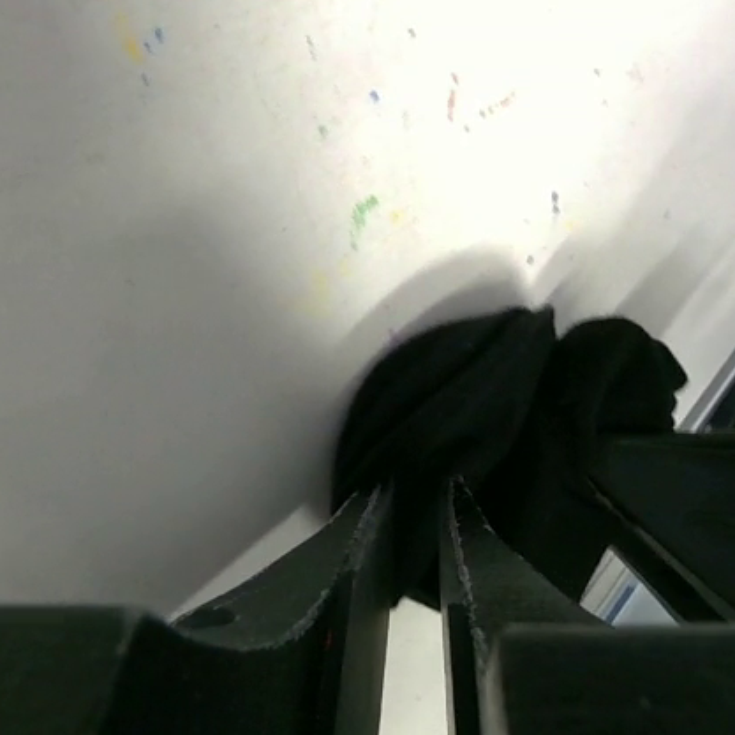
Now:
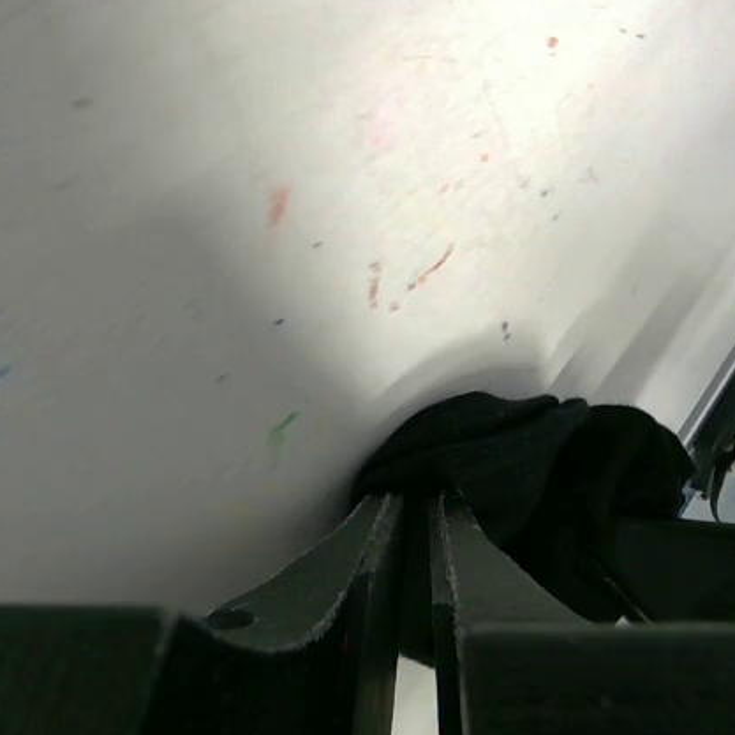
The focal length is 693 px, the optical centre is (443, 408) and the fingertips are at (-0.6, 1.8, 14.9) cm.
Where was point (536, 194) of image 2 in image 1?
[591, 69]
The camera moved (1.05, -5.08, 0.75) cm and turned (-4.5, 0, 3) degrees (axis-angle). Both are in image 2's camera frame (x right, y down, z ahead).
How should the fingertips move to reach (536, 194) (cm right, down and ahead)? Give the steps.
In image 1: (591, 69)
Lens distortion: small
Without the rotation = (591, 69) rotated by (4.5, 0, -3) degrees = (577, -9)
Shift in y = -9 − 194 = -203 px
Pixels from centre = -9 − 408 = -417 px
Depth = (focal length × move down − pixels from centre × move ahead) ÷ shift = (693 × (-5.08) − (-417) × 0.75) ÷ (-203) = (-3520.44 − (-312.75)) ÷ (-203) = -3207.69 ÷ (-203) = 15.8 cm
Right of the camera = (x − centre x) × depth ÷ focal length = (536 − 443) × 15.8 ÷ 693 = 2.1 cm
Down from the camera = (y − centre y) × depth ÷ focal length = (194 − 408) × 15.8 ÷ 693 = -4.9 cm
Offset = (right, down, depth) − fingertips = (2.1, -4.9, 15.8) − (-0.6, 1.8, 14.9) = (2.7, -6.7, 0.9) cm
Is that point where the fingertips would close? no
